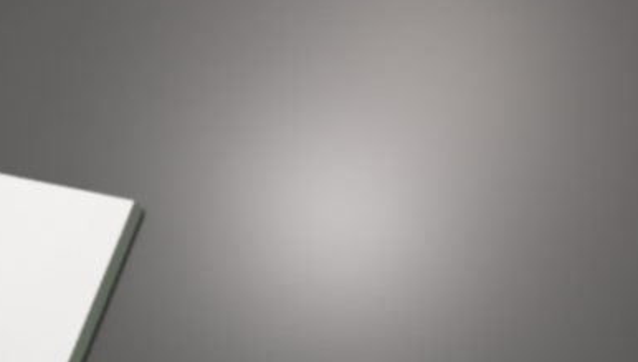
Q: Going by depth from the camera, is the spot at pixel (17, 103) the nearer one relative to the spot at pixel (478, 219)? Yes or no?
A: No.
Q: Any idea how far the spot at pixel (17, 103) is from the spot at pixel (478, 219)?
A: 16.8 cm.
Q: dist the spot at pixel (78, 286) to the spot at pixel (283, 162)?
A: 7.0 cm.
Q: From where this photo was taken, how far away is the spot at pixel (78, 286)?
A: 27.0 cm.
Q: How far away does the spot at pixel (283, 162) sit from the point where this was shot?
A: 27.2 cm.
